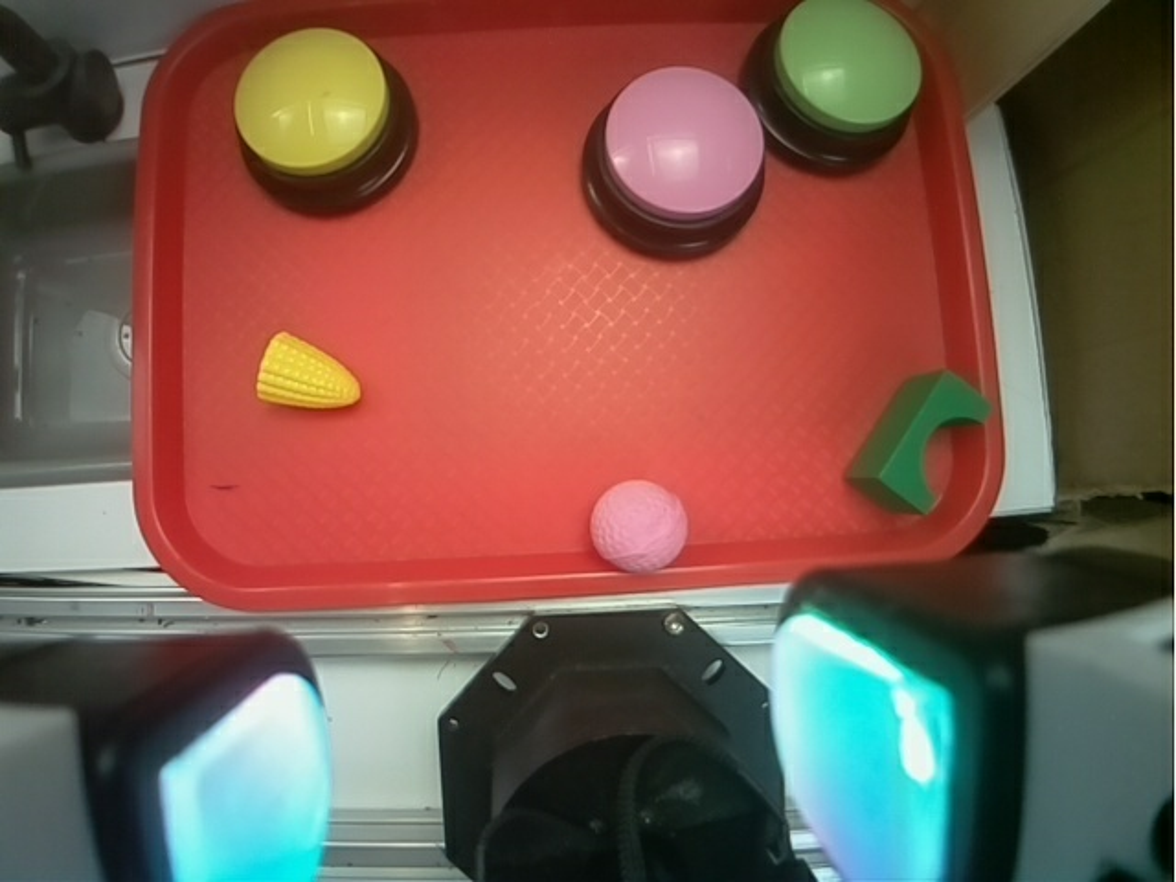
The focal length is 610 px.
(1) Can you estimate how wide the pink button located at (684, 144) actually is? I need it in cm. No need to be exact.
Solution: 7
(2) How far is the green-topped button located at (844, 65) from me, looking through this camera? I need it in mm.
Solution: 257
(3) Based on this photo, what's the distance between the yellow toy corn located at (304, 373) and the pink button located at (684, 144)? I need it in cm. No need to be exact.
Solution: 19
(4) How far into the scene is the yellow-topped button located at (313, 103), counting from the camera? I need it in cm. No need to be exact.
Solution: 26
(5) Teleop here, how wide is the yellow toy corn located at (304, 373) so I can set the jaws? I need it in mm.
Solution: 27
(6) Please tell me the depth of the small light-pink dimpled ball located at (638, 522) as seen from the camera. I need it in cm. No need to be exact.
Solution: 25
